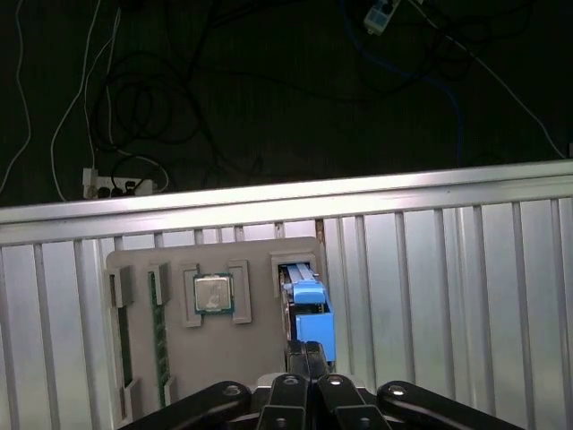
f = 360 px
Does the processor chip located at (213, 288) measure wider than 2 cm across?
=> Yep
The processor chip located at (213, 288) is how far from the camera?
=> It's about 33.0 cm away.
